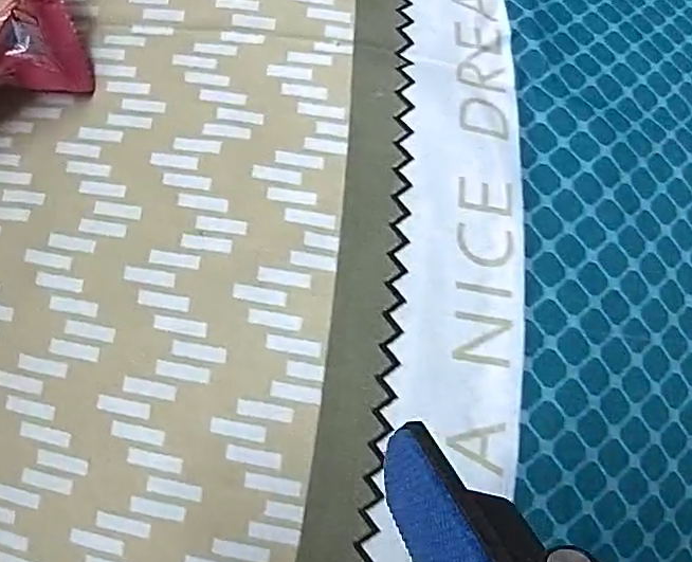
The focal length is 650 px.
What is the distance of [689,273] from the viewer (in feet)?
0.705

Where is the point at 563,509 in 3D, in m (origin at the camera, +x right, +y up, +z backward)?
(0.070, -0.068, -0.184)

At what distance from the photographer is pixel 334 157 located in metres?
0.214

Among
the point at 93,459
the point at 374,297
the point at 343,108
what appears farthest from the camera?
the point at 343,108

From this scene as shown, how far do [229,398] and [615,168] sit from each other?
0.158 metres

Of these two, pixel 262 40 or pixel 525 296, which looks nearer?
pixel 525 296

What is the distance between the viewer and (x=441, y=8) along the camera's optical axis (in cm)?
23.9

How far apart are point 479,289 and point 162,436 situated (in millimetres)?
107

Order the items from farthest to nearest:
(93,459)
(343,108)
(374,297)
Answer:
1. (343,108)
2. (374,297)
3. (93,459)

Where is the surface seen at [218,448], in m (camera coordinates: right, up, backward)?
(-0.035, -0.048, -0.180)

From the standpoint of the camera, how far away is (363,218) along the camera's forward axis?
0.682ft

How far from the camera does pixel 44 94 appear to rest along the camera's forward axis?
8.38 inches

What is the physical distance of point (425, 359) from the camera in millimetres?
195

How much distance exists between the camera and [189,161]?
0.209 metres

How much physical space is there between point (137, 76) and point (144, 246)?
67 millimetres

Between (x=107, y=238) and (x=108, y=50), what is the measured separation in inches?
3.06

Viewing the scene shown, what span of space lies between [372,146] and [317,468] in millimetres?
105

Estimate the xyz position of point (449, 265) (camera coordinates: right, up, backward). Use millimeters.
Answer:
(33, 5, -206)

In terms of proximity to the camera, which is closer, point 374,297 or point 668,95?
point 374,297

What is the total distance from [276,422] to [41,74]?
0.463 feet

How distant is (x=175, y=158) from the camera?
20.9 centimetres

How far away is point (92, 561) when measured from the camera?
6.48 inches

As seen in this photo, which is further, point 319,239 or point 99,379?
point 319,239
